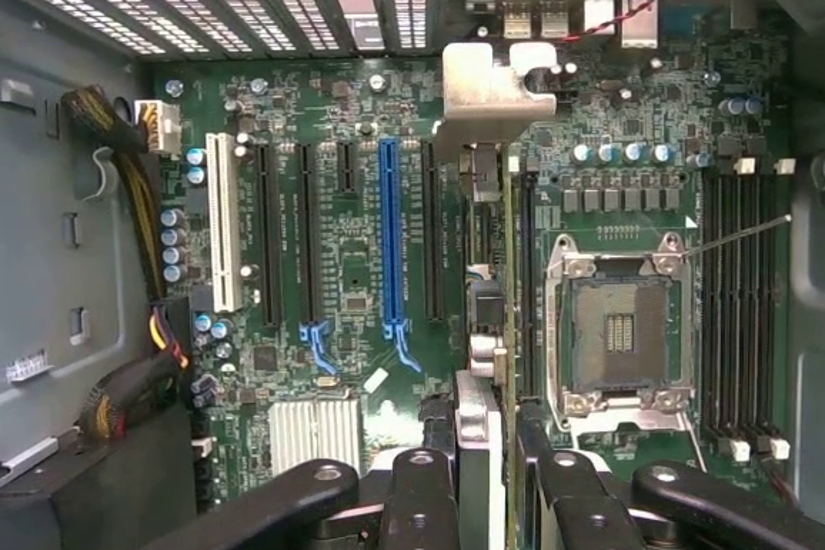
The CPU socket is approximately 8 cm in width.
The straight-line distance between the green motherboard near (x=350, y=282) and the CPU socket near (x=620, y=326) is 14 cm.
